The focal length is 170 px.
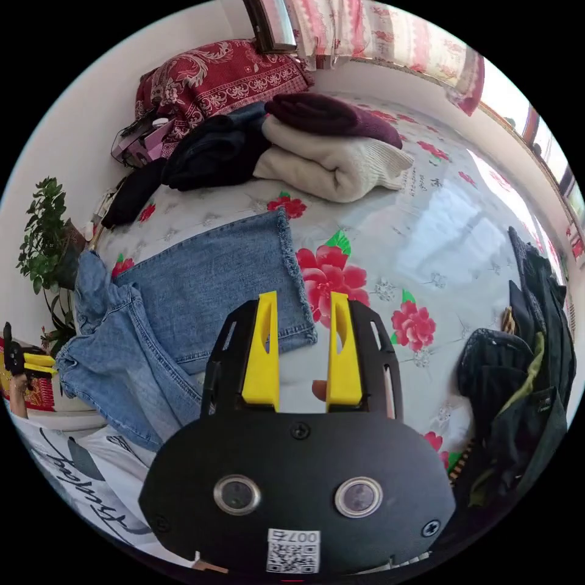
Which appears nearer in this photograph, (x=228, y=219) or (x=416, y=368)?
(x=416, y=368)

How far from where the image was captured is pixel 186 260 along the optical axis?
0.301 meters

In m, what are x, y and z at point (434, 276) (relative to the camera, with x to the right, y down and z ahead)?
(0.264, -0.043, 0.252)

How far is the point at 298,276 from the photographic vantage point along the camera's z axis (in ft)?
0.874

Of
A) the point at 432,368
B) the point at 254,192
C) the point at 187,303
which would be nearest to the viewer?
the point at 432,368

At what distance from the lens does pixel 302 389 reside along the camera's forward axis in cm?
22.7

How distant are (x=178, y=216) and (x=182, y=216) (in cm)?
1.8

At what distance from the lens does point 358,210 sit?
0.312 meters

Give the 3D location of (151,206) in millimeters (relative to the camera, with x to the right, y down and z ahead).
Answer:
(-488, -321, 424)

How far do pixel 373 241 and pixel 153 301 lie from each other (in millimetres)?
445

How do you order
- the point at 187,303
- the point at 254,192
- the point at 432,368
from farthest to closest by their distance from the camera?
the point at 254,192 → the point at 187,303 → the point at 432,368

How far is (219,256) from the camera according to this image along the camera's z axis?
29.4 cm

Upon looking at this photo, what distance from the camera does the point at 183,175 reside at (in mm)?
334

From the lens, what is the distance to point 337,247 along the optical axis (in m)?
0.290

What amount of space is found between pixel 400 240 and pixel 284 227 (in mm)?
223

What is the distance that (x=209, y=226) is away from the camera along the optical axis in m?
0.343

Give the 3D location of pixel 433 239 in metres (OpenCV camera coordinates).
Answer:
(0.299, -0.127, 0.275)

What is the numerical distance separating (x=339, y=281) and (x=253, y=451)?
25.9 centimetres

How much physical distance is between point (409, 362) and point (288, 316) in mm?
203

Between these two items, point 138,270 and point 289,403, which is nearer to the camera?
point 289,403

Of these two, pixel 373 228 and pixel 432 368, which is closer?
pixel 432 368

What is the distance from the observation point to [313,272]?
0.281m

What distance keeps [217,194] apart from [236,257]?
24.5 cm
